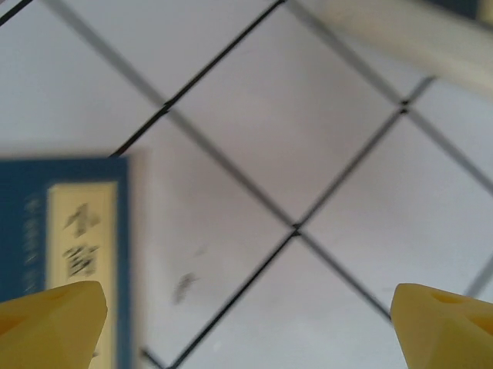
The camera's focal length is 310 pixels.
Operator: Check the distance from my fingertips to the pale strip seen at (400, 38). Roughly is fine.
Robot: Around 172 millimetres
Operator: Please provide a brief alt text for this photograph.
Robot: A blurry close view of a white tiled surface with dark grout lines, partly covered by a dark blue object with a cream panel, with yellow gripper fingers at the lower corners.
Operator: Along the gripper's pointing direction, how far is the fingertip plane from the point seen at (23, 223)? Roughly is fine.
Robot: Around 61 millimetres
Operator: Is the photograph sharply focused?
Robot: No, the photograph is noticeably blurred, and the markings on the dark blue object are indistinct.
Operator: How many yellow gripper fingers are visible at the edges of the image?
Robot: Two yellow gripper fingers are visible.
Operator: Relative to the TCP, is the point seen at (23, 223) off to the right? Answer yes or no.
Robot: No
